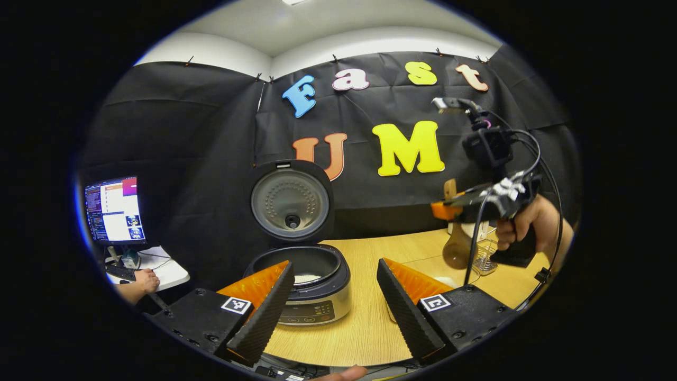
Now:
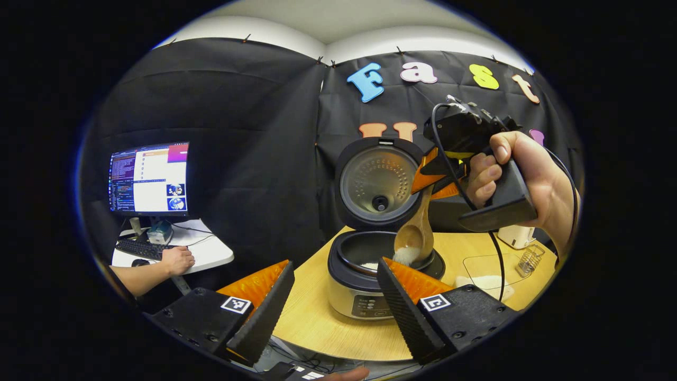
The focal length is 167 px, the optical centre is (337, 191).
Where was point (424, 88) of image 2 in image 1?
[354, 95]
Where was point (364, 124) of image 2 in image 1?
[297, 140]
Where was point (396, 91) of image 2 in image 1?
[328, 102]
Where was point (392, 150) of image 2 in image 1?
[291, 171]
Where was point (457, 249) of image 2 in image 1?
[401, 252]
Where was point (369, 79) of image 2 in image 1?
[303, 93]
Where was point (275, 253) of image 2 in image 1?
[233, 273]
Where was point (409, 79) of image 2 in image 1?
[340, 88]
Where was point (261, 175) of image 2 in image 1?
[205, 200]
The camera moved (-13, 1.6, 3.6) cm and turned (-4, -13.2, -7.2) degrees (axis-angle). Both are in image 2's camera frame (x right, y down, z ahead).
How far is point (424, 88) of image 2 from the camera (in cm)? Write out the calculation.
Same point in image 1: (354, 95)
Lens distortion: too large to triangulate
Estimated depth ≈ 66.4 cm
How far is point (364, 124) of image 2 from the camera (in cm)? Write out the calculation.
Same point in image 1: (297, 140)
Lens distortion: too large to triangulate
Estimated depth ≈ 87.8 cm
